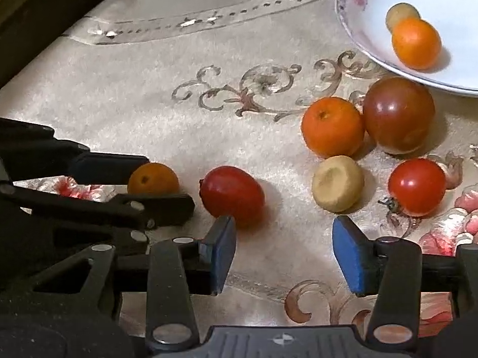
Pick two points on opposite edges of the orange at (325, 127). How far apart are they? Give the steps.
True size: about 3.5 cm
Opposite edges: (301, 129), (363, 125)
Apparent size = sqrt((363 - 301)^2 + (129 - 125)^2) = 62 px
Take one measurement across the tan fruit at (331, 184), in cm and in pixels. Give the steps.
True size: about 2.6 cm
Opposite edges: (311, 184), (364, 184)
Apparent size = 364 - 311 = 53 px
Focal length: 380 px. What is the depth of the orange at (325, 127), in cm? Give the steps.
Distance from the camera = focal length * true size / apparent size = 380 * 3.5 / 62 = 21.5 cm
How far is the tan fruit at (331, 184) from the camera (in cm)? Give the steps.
Distance from the camera = focal length * true size / apparent size = 380 * 2.6 / 53 = 18.6 cm
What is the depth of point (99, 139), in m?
0.258
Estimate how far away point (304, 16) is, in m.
0.302
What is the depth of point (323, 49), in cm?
27.6
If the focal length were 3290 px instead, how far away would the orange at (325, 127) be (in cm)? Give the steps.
Distance from the camera = focal length * true size / apparent size = 3290 * 3.5 / 62 = 185.7 cm
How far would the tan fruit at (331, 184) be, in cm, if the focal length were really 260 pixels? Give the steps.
Distance from the camera = focal length * true size / apparent size = 260 * 2.6 / 53 = 12.8 cm
